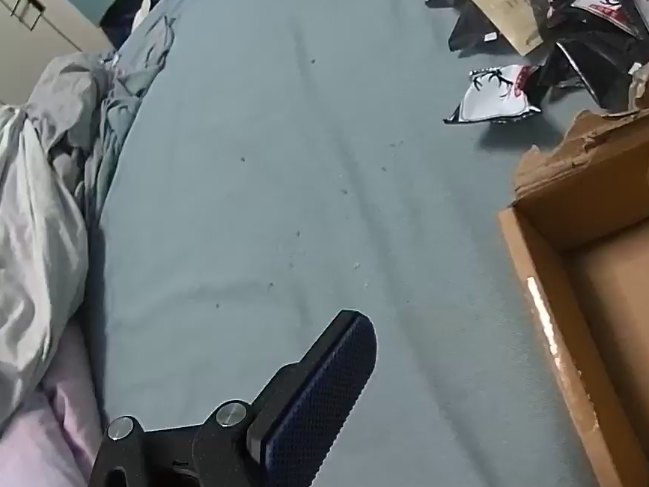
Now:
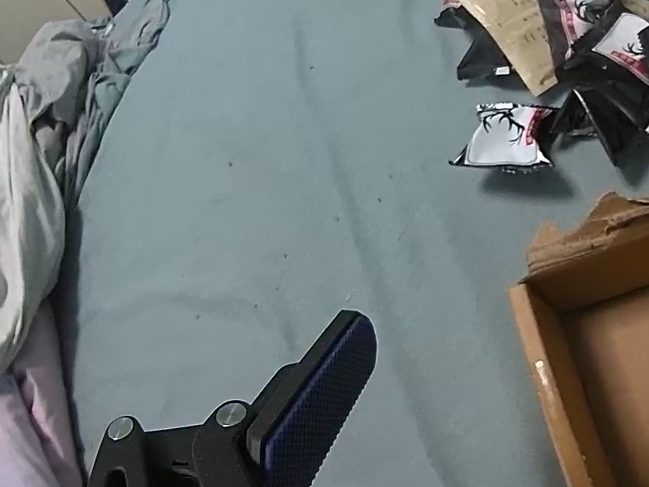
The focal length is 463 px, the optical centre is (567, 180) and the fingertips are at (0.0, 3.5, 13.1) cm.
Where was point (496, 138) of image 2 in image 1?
[487, 95]
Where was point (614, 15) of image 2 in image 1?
out of view
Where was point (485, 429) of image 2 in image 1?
[493, 380]
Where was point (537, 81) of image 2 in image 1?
[523, 41]
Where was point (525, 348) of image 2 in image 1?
[517, 270]
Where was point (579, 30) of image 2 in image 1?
out of view
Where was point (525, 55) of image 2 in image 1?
[509, 18]
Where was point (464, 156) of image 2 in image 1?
[458, 115]
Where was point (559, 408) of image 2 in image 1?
[558, 337]
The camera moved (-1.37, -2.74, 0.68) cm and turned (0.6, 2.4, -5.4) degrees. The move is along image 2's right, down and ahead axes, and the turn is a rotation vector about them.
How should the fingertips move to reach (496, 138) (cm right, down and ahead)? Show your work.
Match in image 1: (487, 95)
Lens distortion: small
Corrected for the turn = (487, 95) rotated by (-0.6, -2.4, 5.4) degrees = (475, 91)
Disparity in y = 91 - 138 = -47 px
Pixels from centre = 91 - 180 = -89 px
Depth = (focal length * move down - pixels from centre * move ahead) / disparity = (463 * (-2.74) - (-89) * 0.68) / (-47) = (-1268.62 - (-60.52)) / (-47) = -1208.1 / (-47) = 25.7 cm
Right of the camera = (x - centre x) * depth / focal length = (496 - 567) * 25.7 / 463 = -3.9 cm
Down from the camera = (y - centre y) * depth / focal length = (138 - 180) * 25.7 / 463 = -2.3 cm
Offset = (right, down, depth) - fingertips = (-3.9, -2.3, 25.7) - (0.0, 3.5, 13.1) = (-3.9, -5.8, 12.6) cm
Between the fingers? no
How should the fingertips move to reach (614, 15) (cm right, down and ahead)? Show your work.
Match in image 1: out of view, so can't triangulate
Depth ≈ 27.5 cm
Right of the camera ≈ 2.9 cm
Down from the camera ≈ -10.3 cm
Offset = (right, down, depth) - fingertips = (2.9, -10.3, 27.5) - (0.0, 3.5, 13.1) = (2.9, -13.8, 14.4) cm
Between the fingers? no
